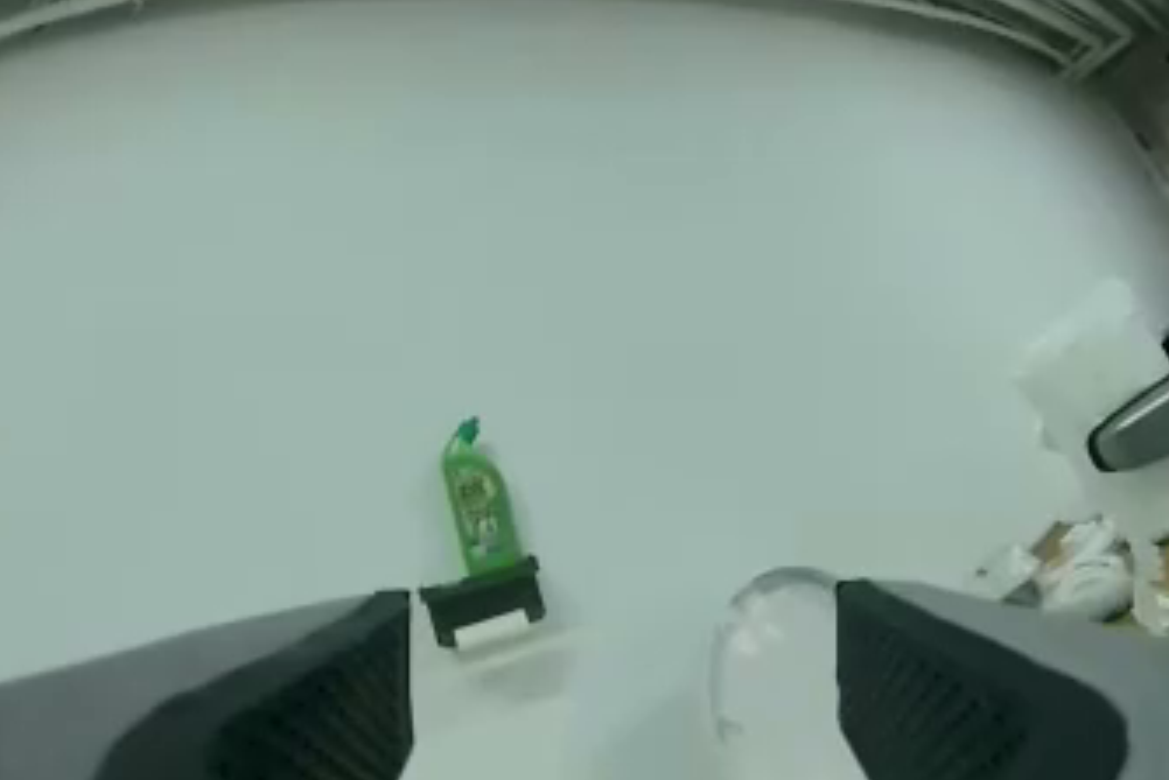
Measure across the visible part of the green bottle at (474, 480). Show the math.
True size ~ 22.4 cm
Endpoints: (461, 428), (496, 570)
Apparent size = sqrt((496 - 461)**2 + (570 - 428)**2) = 146 px
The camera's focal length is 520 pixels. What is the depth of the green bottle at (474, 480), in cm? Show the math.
Depth = focal length * true size / apparent size = 520 * 22.4 / 146 = 79.8 cm
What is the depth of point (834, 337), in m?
1.141
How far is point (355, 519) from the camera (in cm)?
74.1
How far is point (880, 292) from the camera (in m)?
1.245
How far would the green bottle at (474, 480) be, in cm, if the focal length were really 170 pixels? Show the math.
Depth = focal length * true size / apparent size = 170 * 22.4 / 146 = 26.1 cm
